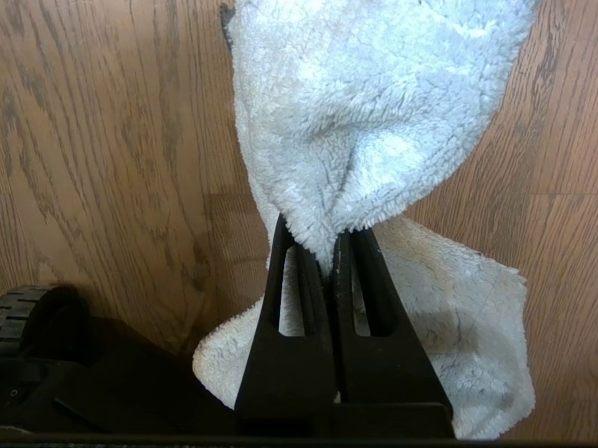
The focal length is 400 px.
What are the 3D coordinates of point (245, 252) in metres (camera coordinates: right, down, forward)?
(-0.069, 0.038, 0.512)

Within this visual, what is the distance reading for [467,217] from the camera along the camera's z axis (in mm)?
491

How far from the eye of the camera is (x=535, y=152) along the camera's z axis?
45.8cm

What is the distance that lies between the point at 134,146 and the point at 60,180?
4.24 inches

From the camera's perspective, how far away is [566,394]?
0.602 metres

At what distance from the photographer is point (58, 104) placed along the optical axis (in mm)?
446

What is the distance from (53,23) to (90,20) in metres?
0.041

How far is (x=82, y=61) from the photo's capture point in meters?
0.428

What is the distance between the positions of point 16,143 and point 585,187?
674mm

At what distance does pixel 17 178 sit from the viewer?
481 millimetres

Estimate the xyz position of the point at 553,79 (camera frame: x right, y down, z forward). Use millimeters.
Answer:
(266, -151, 427)

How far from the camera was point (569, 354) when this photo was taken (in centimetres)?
57.7

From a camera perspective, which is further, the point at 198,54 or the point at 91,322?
the point at 91,322

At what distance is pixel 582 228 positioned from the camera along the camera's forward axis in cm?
50.0

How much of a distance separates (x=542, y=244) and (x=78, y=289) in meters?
0.606
